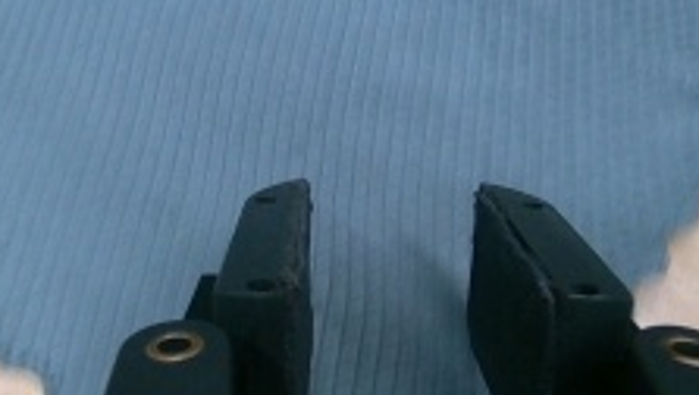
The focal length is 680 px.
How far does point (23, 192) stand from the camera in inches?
4.64

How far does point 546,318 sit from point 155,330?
0.135 feet

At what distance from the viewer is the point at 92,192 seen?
118mm

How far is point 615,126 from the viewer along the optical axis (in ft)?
0.429

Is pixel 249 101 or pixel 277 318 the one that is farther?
pixel 249 101

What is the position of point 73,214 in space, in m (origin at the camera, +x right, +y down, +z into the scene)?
(-0.047, 0.003, 0.116)

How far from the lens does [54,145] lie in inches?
4.82

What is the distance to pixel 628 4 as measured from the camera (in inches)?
5.73

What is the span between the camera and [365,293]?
0.369ft

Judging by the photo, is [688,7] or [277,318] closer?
[277,318]

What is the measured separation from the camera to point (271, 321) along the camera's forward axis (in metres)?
0.071

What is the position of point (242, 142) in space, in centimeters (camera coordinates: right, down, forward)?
(-1.9, -1.0, 12.5)

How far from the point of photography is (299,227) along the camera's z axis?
0.284 feet

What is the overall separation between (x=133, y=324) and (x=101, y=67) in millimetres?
52

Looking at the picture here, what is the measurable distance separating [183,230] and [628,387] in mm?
75

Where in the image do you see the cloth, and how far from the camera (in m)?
[224, 32], 0.136 m
